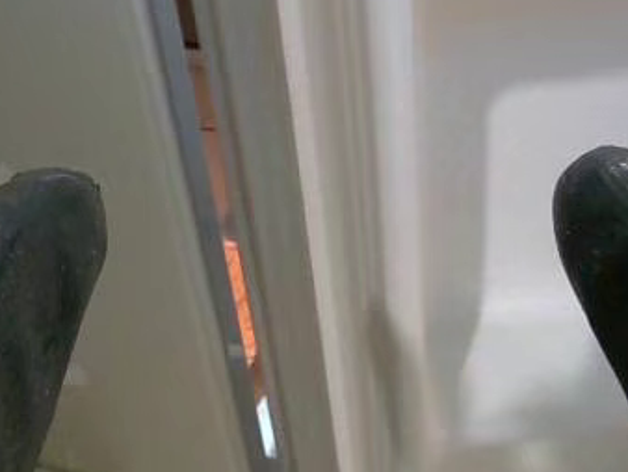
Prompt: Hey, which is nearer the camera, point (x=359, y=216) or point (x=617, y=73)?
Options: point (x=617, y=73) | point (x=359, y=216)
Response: point (x=359, y=216)

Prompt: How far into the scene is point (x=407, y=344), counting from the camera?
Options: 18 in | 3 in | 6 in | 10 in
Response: 10 in

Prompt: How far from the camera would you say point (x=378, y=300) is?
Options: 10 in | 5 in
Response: 10 in

